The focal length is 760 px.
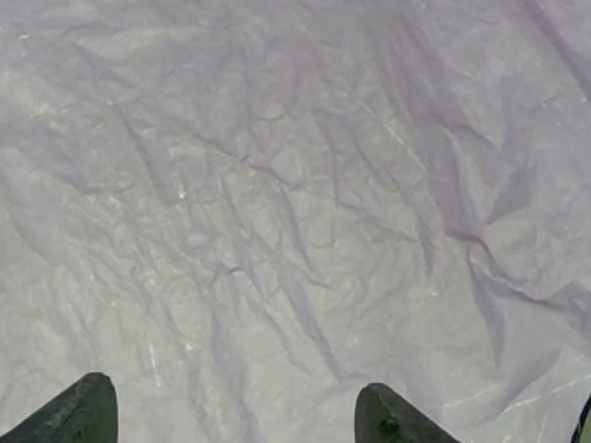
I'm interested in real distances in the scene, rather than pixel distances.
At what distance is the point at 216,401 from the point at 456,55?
0.255 meters

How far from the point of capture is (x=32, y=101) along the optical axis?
1.239ft

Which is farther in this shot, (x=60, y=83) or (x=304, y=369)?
(x=304, y=369)

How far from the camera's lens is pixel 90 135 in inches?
15.30

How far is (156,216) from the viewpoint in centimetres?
39.9

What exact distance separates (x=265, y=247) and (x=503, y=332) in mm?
166

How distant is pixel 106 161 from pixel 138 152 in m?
0.018

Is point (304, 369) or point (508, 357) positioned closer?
point (304, 369)

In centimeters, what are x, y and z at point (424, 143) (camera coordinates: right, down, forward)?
(7.6, -4.5, 46.8)

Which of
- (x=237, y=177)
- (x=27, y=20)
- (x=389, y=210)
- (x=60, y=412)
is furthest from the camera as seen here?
(x=389, y=210)

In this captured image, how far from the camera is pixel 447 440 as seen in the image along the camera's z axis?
0.106 metres

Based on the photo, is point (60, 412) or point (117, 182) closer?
point (60, 412)

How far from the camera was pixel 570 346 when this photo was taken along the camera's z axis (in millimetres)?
492

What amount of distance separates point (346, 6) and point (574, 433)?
32.1 cm

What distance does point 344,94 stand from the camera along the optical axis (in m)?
0.453

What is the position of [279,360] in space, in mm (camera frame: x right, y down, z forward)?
(-10, 79, 424)

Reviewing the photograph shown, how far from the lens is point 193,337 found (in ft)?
1.318

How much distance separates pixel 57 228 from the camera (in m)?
0.374

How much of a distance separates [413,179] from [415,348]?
3.99 inches

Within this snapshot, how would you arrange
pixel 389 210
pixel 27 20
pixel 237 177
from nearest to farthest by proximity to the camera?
pixel 27 20
pixel 237 177
pixel 389 210

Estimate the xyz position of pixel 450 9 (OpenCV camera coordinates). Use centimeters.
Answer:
(9.4, -12.8, 48.9)

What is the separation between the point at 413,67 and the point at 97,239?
0.217 metres

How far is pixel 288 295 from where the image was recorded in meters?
0.428
